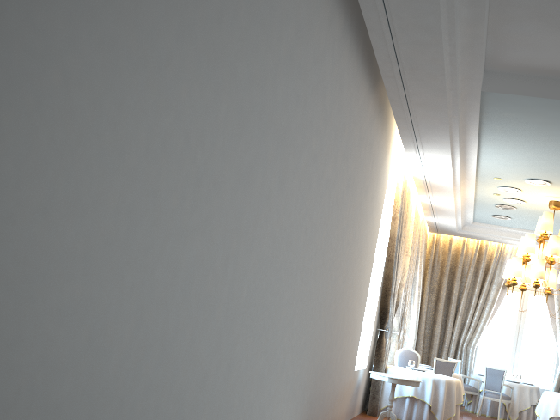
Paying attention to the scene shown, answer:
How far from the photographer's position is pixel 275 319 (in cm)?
615

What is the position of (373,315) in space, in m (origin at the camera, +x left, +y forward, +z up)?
(-1.55, 12.56, -1.76)

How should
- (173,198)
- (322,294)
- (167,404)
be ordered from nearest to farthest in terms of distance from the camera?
(173,198), (167,404), (322,294)

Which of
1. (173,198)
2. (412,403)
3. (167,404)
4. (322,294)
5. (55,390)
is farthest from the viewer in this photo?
(412,403)

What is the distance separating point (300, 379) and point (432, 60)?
337 centimetres

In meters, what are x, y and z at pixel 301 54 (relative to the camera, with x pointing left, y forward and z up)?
(-0.16, 5.74, 1.16)

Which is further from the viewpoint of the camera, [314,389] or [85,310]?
[314,389]

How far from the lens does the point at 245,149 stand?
15.8 feet

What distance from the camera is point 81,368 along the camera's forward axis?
3166 mm

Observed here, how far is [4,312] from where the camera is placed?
2.60m

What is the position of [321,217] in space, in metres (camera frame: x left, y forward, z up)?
(-0.40, 7.30, -0.08)

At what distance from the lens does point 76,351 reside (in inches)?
122

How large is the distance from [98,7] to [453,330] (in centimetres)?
1652

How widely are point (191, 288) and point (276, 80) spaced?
1.71 metres

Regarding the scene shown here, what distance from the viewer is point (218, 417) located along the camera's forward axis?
5.07m

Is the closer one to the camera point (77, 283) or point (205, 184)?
point (77, 283)

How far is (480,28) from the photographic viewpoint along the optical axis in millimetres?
6964

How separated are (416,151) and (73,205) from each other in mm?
8612

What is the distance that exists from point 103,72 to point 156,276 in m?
1.15

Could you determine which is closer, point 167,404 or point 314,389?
point 167,404

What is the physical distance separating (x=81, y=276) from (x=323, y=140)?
410 centimetres

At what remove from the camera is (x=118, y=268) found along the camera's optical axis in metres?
3.36

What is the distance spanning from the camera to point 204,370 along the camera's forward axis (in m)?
4.66
